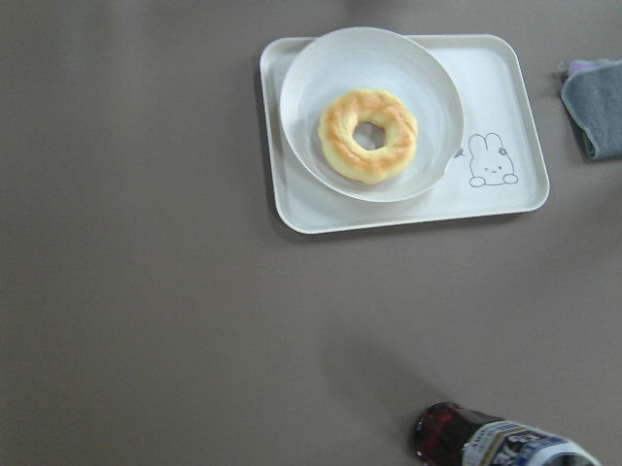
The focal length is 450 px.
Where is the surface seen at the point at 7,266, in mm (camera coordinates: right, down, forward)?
(-269, 27, 398)

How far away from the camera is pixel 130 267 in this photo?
0.42 meters

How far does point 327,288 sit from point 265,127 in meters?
0.18

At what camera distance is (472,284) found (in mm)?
474

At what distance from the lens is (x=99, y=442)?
1.251 feet

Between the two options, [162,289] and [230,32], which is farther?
[230,32]

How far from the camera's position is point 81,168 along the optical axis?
42.8 centimetres

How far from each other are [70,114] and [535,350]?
52.6cm

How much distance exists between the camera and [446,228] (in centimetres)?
48.3

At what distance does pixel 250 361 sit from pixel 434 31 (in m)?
0.43

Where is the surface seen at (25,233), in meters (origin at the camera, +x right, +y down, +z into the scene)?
(-0.258, -0.002, 0.407)

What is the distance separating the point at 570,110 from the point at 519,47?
0.324 feet

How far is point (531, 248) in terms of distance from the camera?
1.627 ft

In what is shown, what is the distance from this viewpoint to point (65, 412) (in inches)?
15.02

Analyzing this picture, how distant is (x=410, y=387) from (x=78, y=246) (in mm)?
340

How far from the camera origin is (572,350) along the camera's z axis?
0.48 meters

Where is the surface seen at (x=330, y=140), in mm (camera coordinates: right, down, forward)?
(19, -94, 447)

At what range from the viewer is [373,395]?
1.414ft

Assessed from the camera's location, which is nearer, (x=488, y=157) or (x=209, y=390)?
(x=209, y=390)

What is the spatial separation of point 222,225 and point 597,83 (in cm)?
48.4

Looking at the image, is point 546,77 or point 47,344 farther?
point 546,77

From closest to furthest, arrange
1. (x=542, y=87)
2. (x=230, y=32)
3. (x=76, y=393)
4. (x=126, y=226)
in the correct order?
(x=76, y=393), (x=126, y=226), (x=230, y=32), (x=542, y=87)

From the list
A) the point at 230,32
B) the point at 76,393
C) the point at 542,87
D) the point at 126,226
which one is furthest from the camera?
the point at 542,87
